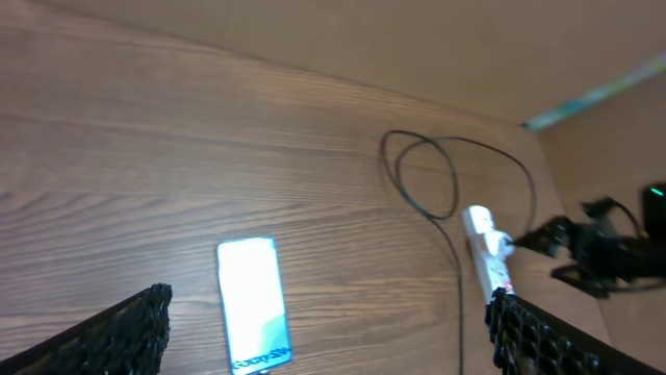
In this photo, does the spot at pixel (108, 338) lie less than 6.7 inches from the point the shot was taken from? yes
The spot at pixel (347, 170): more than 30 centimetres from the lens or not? yes
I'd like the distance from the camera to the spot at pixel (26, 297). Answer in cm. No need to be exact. 32 centimetres
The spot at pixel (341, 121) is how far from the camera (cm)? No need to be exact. 61 centimetres
